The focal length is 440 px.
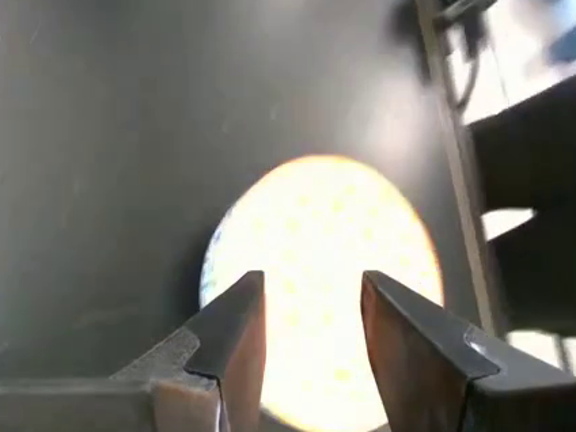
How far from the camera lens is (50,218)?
18.2 centimetres

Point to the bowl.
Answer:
(325, 261)

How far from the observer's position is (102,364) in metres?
0.18

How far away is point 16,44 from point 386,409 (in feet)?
0.68

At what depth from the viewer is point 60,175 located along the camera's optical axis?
188 millimetres

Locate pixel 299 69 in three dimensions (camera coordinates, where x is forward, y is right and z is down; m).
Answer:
(0.282, 0.007, -0.094)

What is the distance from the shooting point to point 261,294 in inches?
3.65

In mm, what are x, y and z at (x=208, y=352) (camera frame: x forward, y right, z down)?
(66, -12, 20)

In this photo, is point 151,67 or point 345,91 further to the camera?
point 345,91

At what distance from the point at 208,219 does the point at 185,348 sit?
0.527 feet

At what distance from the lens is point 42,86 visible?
0.628ft

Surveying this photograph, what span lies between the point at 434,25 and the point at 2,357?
1.286ft

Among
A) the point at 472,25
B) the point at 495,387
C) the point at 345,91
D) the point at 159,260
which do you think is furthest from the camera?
the point at 472,25

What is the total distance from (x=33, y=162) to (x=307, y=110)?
16.1 cm

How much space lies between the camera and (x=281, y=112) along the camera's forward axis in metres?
0.27

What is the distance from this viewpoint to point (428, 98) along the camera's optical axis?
35.8 cm

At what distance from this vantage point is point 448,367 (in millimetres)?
64

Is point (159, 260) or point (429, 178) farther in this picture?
point (429, 178)
